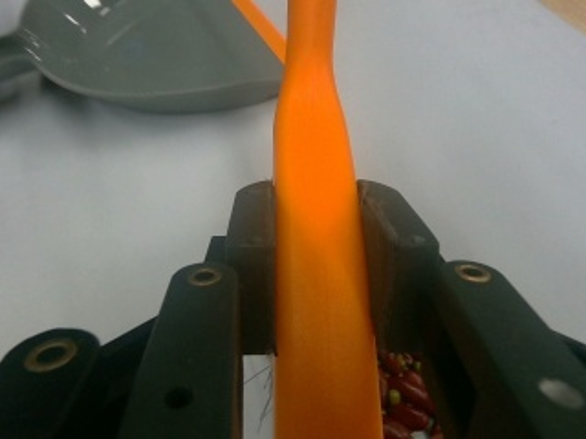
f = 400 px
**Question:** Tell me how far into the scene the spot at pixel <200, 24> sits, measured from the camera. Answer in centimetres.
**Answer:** 28.1cm

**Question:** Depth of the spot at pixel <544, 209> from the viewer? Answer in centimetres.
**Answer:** 20.3cm

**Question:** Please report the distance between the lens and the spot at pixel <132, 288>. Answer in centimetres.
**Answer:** 18.8cm

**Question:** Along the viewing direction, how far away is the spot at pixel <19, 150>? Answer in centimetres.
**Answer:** 23.3cm

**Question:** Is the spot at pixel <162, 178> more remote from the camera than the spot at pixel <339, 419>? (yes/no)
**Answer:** yes

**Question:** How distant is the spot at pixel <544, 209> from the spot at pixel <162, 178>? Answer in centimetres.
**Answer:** 20.2cm

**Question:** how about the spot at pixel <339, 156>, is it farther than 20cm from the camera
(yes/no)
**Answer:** no

